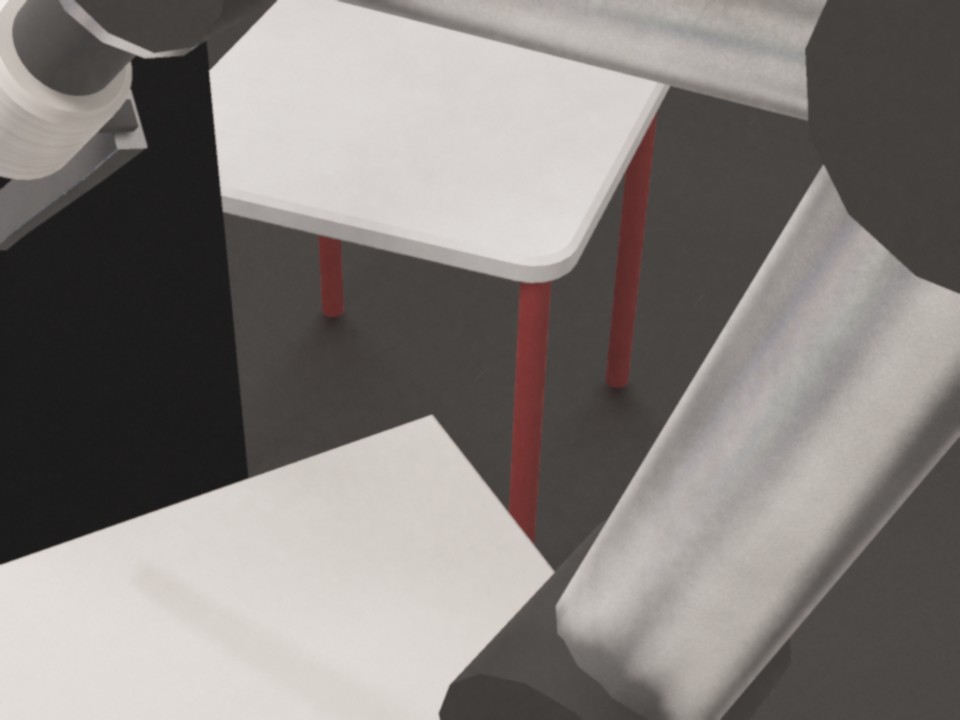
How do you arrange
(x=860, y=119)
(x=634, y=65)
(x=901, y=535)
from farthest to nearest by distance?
(x=901, y=535) → (x=634, y=65) → (x=860, y=119)

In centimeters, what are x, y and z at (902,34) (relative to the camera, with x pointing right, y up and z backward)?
(8.8, 6.7, -33.7)

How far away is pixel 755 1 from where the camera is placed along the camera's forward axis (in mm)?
377

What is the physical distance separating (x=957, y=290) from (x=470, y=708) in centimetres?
27.9

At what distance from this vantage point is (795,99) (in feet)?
1.279

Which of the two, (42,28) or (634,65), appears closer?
(634,65)

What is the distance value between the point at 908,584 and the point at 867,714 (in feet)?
0.623

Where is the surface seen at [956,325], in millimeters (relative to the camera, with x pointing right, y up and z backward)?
(114, 8, -390)

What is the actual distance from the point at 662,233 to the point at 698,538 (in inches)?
70.21

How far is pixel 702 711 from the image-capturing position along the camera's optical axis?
0.546m

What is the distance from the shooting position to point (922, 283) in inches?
15.16

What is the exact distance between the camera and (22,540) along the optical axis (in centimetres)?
129.7

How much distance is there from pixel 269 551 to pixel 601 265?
139.7 cm

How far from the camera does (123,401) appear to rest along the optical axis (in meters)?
1.264

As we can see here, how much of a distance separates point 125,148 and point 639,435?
4.223 feet

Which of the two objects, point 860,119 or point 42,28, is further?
point 42,28

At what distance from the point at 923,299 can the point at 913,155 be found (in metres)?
0.050

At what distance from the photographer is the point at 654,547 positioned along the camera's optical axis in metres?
0.498

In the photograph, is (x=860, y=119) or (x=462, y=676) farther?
(x=462, y=676)

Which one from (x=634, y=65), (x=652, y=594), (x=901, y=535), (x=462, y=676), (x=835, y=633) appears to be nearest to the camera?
(x=634, y=65)

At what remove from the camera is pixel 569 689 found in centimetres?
54.7

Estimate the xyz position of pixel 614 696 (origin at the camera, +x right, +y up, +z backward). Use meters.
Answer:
(0.045, -0.113, -0.547)

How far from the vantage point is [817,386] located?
0.422 meters
